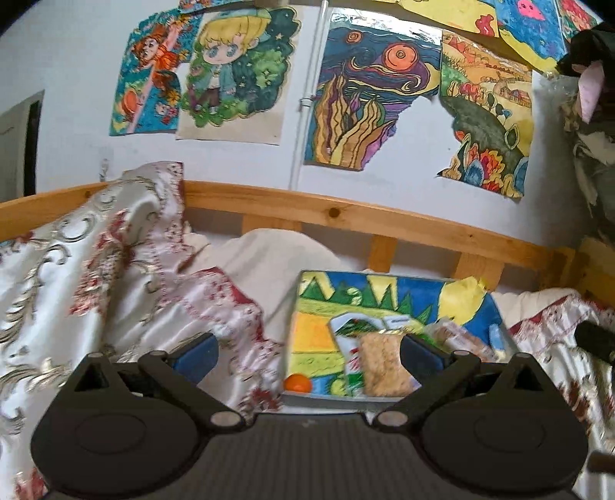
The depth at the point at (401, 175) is 56 centimeters.
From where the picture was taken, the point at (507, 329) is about 38 centimeters away.
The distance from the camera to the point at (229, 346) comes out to 33 centimeters.
